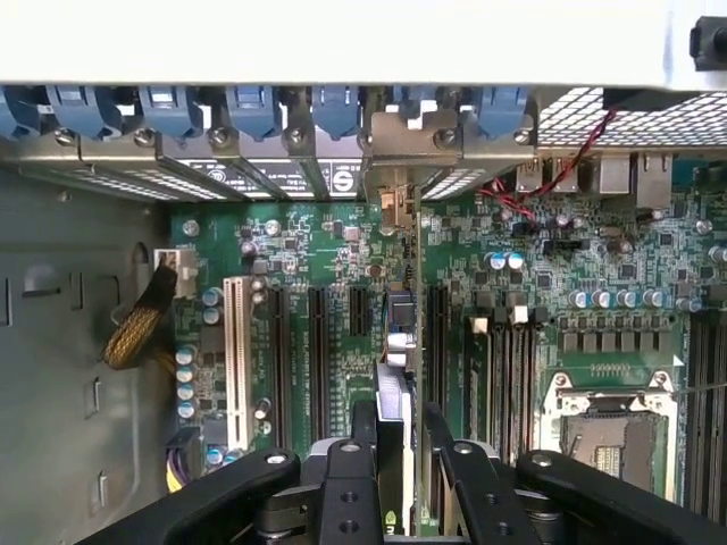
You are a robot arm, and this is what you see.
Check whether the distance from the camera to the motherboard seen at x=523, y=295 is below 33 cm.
yes

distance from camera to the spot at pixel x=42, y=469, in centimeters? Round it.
approx. 14 cm

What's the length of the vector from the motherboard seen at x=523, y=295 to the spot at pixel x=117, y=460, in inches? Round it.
approx. 8 in

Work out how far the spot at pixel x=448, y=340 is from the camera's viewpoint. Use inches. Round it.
approx. 9 in

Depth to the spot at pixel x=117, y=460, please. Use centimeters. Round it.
approx. 19 cm

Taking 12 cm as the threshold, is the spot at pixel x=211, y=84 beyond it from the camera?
no

